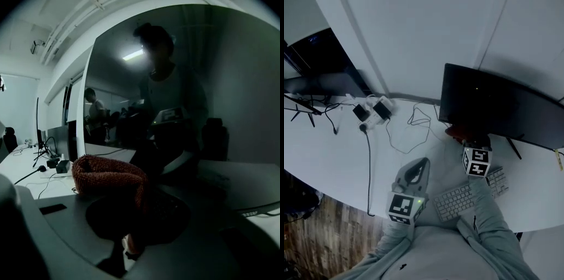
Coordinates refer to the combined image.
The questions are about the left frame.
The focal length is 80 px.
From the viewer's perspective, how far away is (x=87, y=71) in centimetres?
12.7

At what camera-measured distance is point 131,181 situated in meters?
0.079

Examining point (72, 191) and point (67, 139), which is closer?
point (72, 191)

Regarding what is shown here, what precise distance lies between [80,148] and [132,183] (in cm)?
55.8

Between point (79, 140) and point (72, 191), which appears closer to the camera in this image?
point (72, 191)

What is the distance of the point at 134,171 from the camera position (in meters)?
0.088

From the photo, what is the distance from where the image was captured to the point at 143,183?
0.273 feet

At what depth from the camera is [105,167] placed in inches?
3.24

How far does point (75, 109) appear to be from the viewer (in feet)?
2.758

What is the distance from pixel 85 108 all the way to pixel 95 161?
11.6 cm

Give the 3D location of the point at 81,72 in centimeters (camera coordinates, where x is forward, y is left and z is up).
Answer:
(75.0, 74.2, 84.8)

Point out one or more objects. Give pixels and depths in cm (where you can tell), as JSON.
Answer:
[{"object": "glossy screen", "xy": [198, 99]}, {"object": "rust-brown cloth", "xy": [108, 175], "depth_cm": 7.5}]

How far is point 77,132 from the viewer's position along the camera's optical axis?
19.04 inches

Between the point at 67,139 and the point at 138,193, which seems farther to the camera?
the point at 67,139

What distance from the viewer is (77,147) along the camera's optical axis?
0.497m

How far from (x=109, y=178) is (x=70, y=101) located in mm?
1370

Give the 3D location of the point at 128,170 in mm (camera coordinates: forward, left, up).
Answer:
(87, 13, -34)

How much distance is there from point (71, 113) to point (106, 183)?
1255 millimetres
